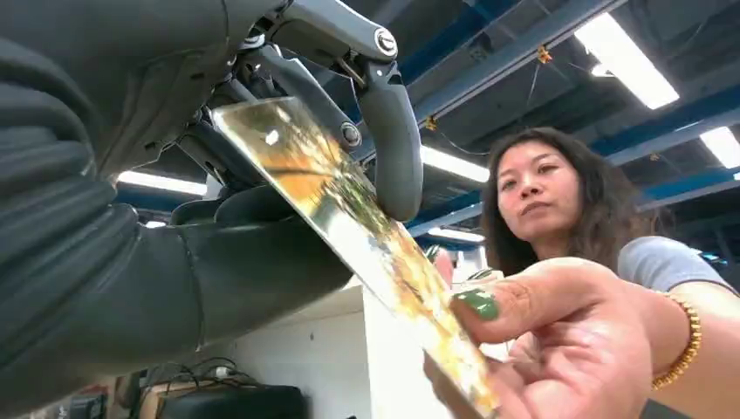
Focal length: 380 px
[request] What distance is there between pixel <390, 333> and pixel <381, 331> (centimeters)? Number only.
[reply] 0.7
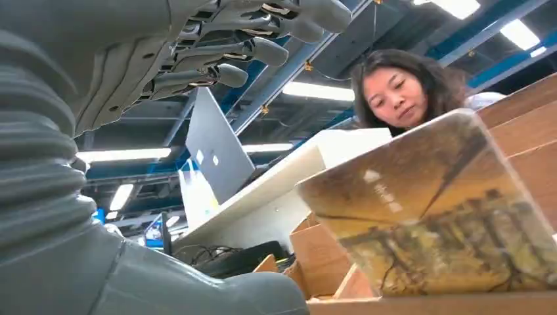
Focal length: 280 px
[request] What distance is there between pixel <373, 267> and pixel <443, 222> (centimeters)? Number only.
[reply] 3.0
